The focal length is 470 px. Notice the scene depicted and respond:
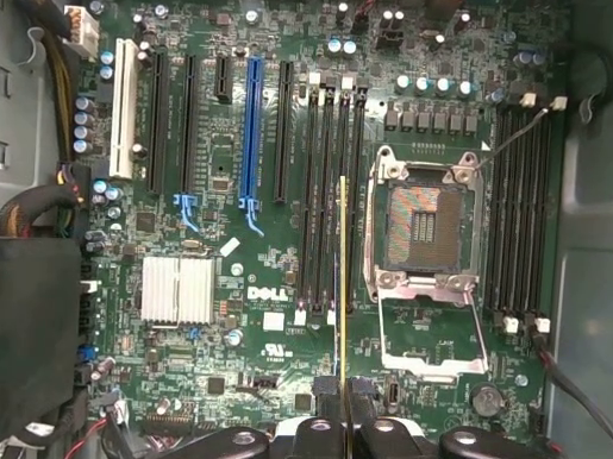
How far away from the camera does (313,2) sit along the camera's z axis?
1.025 feet

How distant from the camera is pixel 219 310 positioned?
310mm

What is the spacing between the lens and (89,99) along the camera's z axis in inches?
12.25

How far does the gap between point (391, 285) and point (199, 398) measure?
14.8 centimetres

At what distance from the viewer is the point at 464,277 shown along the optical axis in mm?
305

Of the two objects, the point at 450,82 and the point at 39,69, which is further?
the point at 450,82

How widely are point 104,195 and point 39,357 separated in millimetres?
108

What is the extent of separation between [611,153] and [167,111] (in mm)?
274

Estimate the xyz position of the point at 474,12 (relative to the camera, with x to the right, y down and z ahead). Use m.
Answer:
(0.112, -0.144, 0.312)

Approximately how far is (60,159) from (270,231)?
14.2 centimetres

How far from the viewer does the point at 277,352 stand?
31.0 centimetres

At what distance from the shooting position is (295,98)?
1.018ft

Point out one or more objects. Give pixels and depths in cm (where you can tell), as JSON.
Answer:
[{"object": "motherboard", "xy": [214, 350], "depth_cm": 31.0}, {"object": "gpu", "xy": [343, 277]}]

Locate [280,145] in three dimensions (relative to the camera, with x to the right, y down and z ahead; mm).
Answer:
(-17, -54, 308)

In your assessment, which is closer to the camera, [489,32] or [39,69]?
[39,69]

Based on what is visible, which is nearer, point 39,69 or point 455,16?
point 39,69

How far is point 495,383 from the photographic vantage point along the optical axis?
1.013 feet

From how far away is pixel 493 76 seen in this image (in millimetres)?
310
